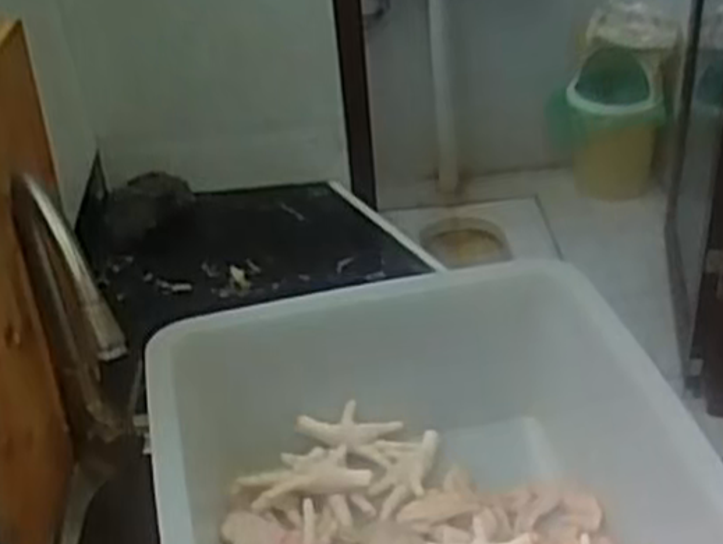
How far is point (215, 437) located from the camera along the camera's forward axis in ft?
2.985

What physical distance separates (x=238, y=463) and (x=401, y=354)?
17.0 cm

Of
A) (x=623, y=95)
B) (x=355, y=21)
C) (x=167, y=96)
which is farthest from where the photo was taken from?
(x=623, y=95)

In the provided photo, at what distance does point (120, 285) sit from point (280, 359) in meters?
0.372

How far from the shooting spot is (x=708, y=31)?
1.559m

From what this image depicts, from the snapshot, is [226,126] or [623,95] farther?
[623,95]

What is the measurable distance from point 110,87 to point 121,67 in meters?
0.035

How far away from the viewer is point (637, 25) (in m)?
1.663

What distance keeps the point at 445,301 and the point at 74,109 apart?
0.629 meters

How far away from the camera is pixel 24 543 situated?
2.857 ft

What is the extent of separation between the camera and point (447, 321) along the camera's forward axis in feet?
3.031

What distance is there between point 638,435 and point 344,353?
295mm

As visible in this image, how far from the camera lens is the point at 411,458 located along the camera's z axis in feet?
3.003

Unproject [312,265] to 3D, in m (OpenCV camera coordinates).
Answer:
(-0.054, -0.005, 1.255)

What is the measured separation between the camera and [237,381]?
0.914 m

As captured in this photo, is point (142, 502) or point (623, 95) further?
point (623, 95)

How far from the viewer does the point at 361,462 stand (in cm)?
93.3

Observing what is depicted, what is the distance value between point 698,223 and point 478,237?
2.025 feet

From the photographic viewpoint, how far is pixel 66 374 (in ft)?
3.112

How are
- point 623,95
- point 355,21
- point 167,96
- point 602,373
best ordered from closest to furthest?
point 602,373, point 355,21, point 167,96, point 623,95

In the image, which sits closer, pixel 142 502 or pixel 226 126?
pixel 142 502

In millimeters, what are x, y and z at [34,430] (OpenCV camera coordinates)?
(-260, 129, 873)

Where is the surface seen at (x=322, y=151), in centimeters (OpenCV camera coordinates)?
(-4.6, -14.6, 136.7)
